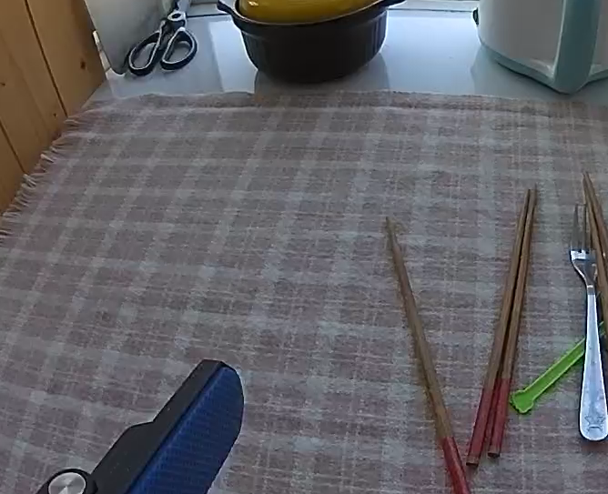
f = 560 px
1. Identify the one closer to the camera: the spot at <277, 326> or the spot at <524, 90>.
From the camera's viewpoint, the closer of the spot at <277, 326> and the spot at <524, 90> is the spot at <277, 326>.
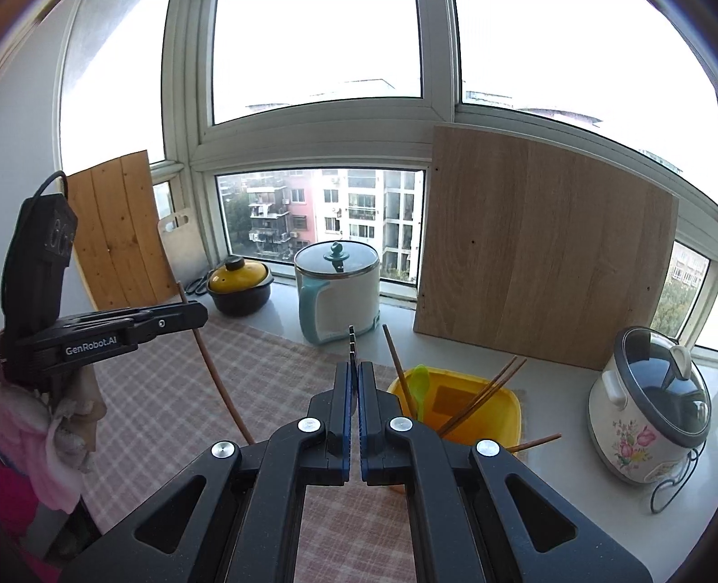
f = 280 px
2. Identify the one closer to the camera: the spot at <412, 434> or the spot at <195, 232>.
From the camera's viewpoint, the closer of the spot at <412, 434> and the spot at <195, 232> is the spot at <412, 434>.
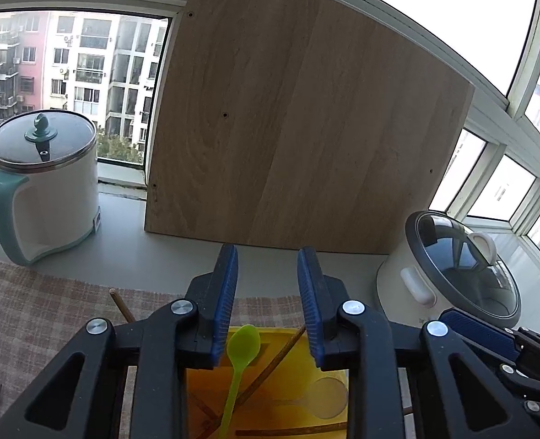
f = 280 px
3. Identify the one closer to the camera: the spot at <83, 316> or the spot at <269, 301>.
From the camera's viewpoint, the closer of the spot at <83, 316> and the spot at <269, 301> is the spot at <83, 316>.
